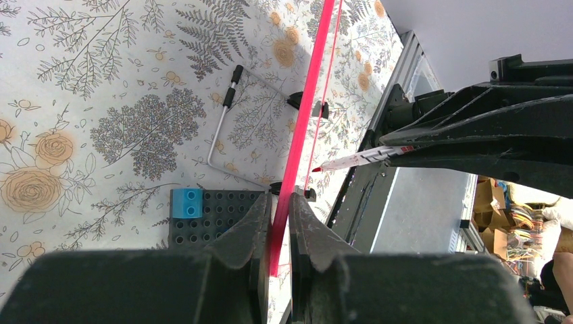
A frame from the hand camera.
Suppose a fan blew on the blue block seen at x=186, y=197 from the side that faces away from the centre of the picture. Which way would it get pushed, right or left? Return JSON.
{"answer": "right"}
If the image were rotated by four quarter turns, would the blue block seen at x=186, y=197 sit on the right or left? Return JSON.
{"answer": "left"}
